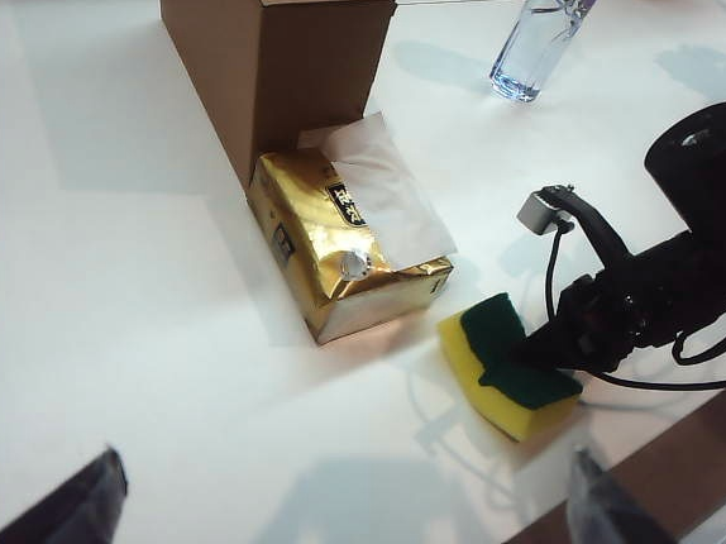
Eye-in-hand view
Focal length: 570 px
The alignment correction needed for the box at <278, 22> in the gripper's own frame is 7 cm to the left and 3 cm up.
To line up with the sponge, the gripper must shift right.
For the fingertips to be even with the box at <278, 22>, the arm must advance 30 cm.
